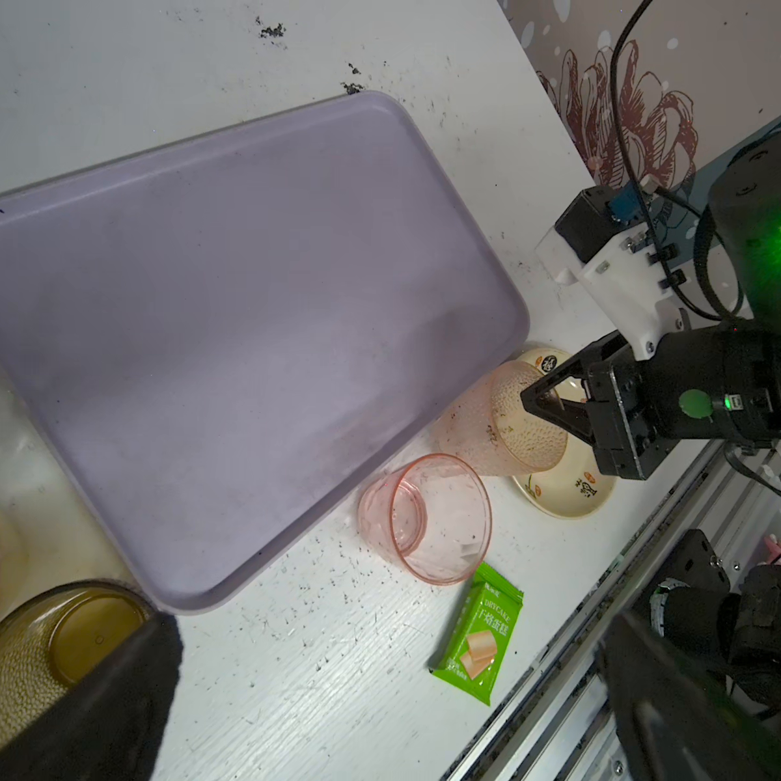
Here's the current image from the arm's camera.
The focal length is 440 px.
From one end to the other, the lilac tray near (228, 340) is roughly 39 cm.
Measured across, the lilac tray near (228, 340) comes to 27 cm.
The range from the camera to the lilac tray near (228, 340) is 32 cm.
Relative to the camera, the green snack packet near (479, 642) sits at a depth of 33 cm.
